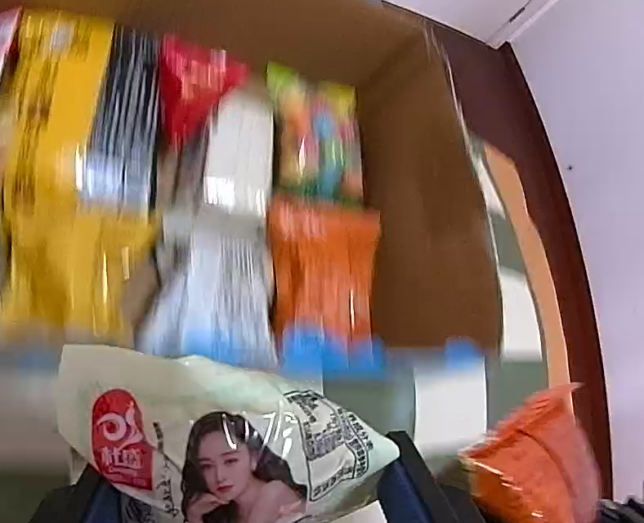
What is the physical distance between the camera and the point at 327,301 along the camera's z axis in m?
0.362

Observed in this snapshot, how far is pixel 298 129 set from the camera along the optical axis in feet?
1.331

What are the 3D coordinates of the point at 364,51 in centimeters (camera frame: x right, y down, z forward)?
(4.0, -17.9, 40.8)

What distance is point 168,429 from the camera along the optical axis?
8.8 cm

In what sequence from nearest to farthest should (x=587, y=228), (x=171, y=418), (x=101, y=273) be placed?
(x=171, y=418) < (x=101, y=273) < (x=587, y=228)

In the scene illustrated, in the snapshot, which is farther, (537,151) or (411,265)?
(537,151)

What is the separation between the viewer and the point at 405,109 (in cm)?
38.8

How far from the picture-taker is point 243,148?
0.377 metres

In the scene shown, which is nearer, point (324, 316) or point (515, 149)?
point (324, 316)

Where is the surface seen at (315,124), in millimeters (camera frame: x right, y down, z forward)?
(-4, -114, 413)

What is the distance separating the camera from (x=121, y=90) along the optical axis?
0.341 metres

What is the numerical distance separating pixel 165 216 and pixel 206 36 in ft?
0.535

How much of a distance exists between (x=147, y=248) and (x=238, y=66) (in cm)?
17.7

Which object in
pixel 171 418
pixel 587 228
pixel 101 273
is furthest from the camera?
pixel 587 228

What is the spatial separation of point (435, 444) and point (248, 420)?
0.288m

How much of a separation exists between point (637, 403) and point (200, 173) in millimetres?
1783

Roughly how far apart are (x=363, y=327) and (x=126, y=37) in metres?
0.292

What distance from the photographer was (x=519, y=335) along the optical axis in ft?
1.373

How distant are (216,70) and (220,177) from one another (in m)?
0.092

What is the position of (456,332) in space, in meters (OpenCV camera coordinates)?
(0.087, 0.044, 0.315)

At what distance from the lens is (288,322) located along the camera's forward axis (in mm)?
346

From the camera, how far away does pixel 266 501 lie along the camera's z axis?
0.290ft
